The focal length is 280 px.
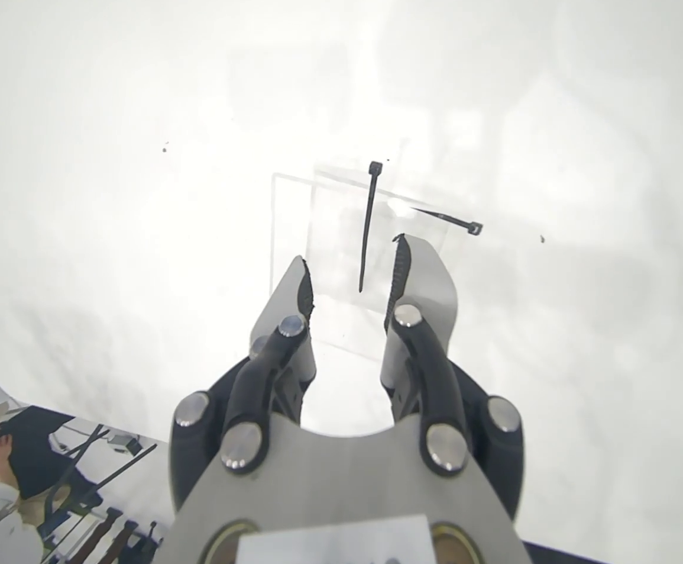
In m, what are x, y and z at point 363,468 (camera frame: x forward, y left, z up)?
(0.066, -0.006, -0.044)

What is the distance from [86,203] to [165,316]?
0.12 m

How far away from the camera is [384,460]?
2.61 inches

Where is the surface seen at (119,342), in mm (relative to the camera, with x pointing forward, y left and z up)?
(323, 254, -68)

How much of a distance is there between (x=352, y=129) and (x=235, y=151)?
77 mm

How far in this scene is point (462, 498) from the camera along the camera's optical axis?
0.06m

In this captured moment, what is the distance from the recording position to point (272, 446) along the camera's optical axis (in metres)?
0.07

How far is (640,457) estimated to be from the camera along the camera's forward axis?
0.586ft

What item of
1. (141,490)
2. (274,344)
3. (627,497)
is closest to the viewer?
(274,344)

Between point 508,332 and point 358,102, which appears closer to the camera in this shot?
point 358,102

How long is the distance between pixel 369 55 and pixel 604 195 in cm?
13.1

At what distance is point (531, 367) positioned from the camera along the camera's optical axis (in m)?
0.17

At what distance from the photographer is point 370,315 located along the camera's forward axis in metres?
0.20

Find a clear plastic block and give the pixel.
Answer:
(291, 231)

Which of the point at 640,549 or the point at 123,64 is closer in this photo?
the point at 123,64

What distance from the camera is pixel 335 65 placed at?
0.13 metres

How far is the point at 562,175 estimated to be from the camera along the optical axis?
0.12m

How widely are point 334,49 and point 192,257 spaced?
180 millimetres
